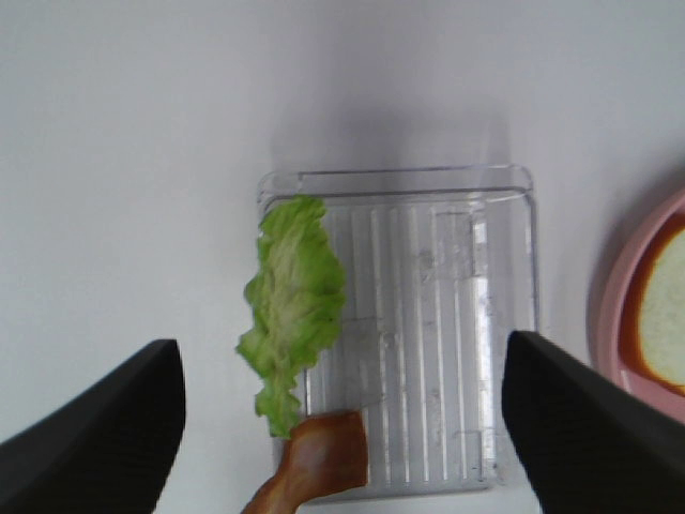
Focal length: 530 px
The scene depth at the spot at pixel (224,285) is 294 mm.
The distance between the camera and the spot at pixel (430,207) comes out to 302 mm.
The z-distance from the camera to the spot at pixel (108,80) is 284 mm.
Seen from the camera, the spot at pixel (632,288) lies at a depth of 296 mm.
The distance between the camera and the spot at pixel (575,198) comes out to 309 mm.
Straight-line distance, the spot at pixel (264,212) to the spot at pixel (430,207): 94 mm.
